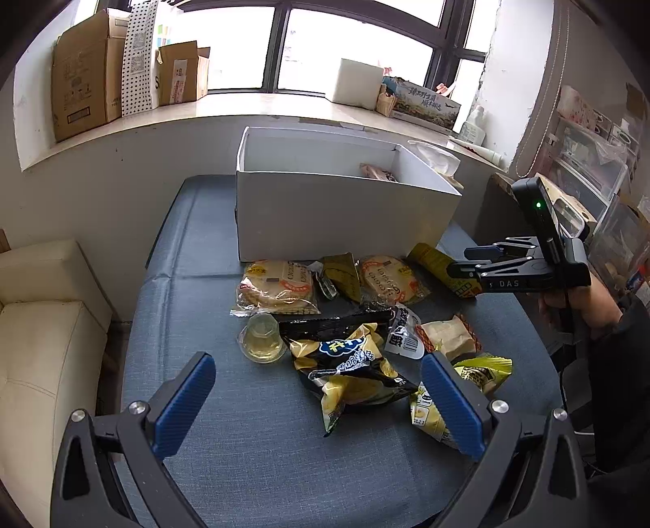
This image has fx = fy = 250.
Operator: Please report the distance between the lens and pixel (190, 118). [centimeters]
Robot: ~36.0 centimetres
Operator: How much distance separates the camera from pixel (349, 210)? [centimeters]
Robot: ~27.5 centimetres
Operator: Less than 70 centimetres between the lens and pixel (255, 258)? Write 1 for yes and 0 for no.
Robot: 1
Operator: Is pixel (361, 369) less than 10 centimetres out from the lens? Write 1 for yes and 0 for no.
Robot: 0
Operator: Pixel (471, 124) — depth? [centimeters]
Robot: ~64.7 centimetres
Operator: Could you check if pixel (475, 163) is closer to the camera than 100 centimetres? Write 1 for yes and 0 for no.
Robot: 1
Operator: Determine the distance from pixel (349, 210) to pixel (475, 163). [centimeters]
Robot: ~57.5 centimetres
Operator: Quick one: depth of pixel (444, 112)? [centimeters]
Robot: ~70.5 centimetres
